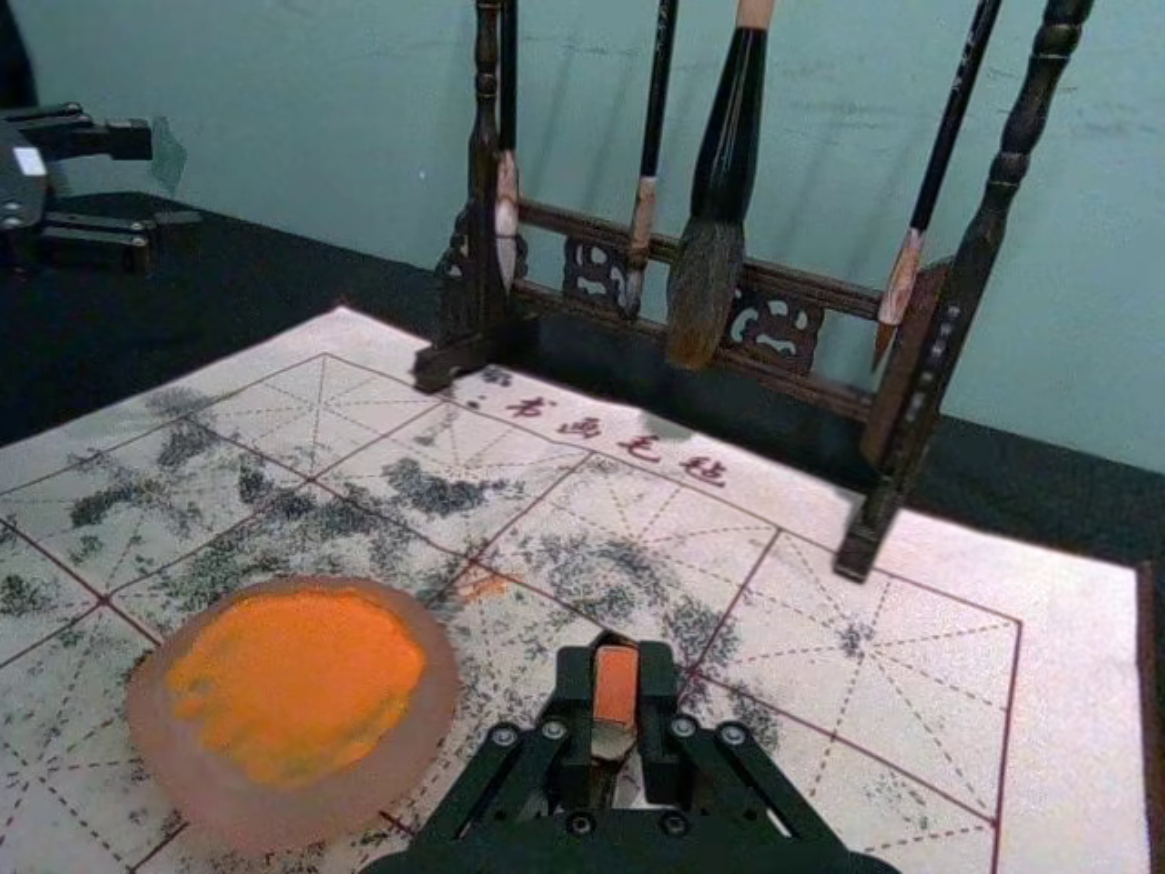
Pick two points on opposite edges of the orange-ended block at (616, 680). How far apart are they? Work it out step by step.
Physical span ≈ 1.6 cm
Endpoints: (615, 721), (617, 646)
Span in the image = √((617 − 615)² + (721 − 646)²) = 75 px
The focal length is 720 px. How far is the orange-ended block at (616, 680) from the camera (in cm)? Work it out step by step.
Distance = focal length × physical span ÷ span in the image = 720 × 1.6 ÷ 75 = 15.4 cm
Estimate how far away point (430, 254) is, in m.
0.58
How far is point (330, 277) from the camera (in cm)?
56.0
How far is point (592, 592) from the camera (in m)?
0.29
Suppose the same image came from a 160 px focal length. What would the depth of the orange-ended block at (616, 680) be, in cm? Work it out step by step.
Distance = focal length × physical span ÷ span in the image = 160 × 1.6 ÷ 75 = 3.4 cm
